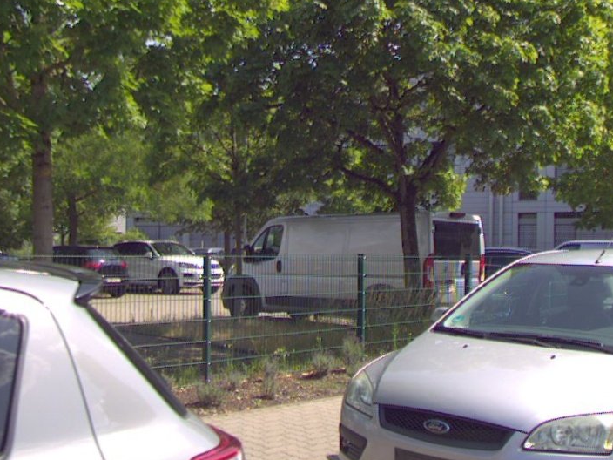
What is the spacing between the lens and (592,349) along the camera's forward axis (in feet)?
15.5

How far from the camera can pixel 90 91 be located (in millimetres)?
7057

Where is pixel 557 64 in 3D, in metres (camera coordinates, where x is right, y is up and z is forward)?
(3.66, 2.33, 13.22)

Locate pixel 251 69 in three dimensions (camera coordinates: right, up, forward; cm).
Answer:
(-82, 224, 1258)

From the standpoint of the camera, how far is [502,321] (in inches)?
210

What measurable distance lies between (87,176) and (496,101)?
601 inches

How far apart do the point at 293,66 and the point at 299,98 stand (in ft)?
2.40

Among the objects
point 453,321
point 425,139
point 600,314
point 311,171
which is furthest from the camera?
point 425,139

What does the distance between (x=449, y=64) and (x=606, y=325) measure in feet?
17.5

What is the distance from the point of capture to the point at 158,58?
315 inches

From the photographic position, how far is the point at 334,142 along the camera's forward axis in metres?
14.2

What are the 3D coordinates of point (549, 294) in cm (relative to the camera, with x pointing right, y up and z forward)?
(177, -46, 660)

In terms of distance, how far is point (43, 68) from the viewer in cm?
799

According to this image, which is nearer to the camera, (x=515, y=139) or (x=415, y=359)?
(x=415, y=359)

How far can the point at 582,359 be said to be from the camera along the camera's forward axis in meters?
4.59

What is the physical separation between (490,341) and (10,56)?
170 inches

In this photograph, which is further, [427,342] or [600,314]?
[600,314]

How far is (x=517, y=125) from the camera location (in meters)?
12.1

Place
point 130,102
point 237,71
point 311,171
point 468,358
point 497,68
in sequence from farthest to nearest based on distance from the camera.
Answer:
point 311,171, point 237,71, point 497,68, point 130,102, point 468,358

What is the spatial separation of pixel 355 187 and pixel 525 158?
3.94 m

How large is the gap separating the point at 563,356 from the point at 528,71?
829 cm

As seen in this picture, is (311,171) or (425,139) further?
(425,139)

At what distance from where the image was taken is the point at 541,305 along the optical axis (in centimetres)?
645
